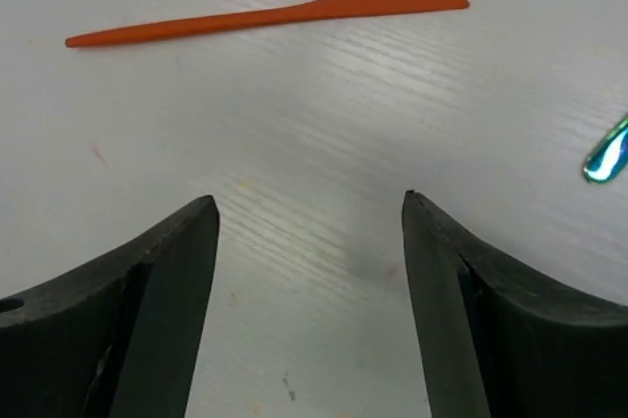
Determine if the end effector, advanced 0.9 inches along its pointing direction, would still be short of the teal utensil. Answer: Yes.
which way to nudge the arm for the teal utensil, left or right Answer: Right.
